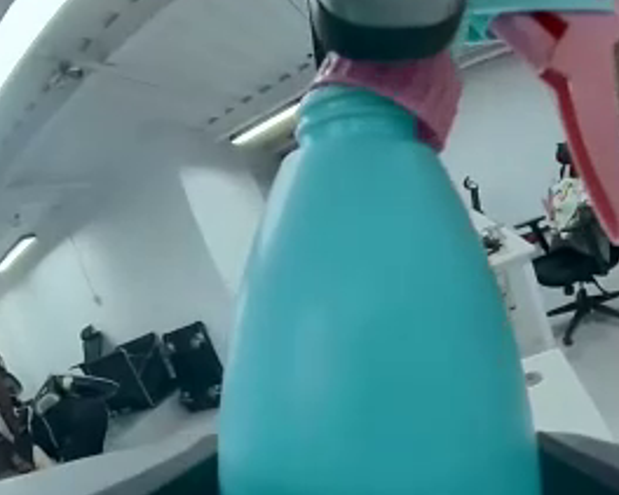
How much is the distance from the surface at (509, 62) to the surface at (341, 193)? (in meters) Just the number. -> 6.05
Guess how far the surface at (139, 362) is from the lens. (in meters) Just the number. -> 3.73
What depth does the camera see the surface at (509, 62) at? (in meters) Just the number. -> 4.50
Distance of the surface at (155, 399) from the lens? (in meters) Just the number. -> 3.68
